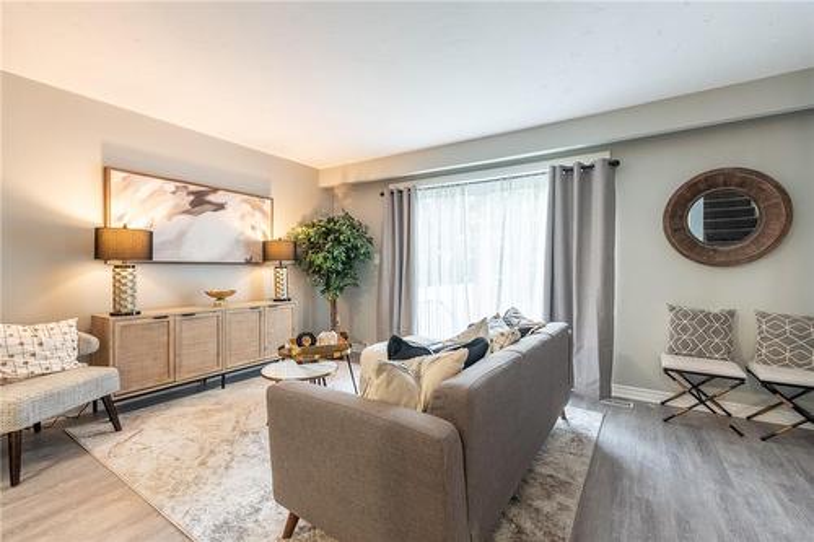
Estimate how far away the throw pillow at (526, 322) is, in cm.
272.1
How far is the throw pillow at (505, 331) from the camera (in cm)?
215.2
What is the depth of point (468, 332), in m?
2.284
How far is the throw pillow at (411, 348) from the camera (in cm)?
187.5
